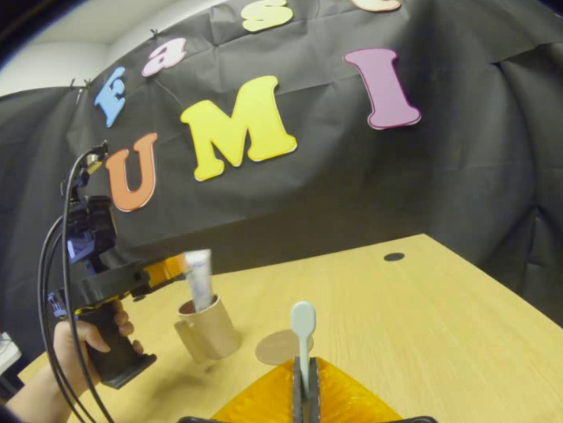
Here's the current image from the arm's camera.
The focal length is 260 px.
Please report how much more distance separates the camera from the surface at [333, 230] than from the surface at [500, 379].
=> About 24.6in
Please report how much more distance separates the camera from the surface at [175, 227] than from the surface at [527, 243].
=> About 14.9in
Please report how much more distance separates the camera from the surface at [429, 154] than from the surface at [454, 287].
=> About 11.0in
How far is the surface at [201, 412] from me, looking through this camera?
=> About 8.0in
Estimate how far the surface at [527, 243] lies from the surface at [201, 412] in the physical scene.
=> About 36.8in
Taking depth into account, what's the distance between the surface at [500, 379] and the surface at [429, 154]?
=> About 25.9in
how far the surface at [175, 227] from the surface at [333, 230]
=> About 22.2in
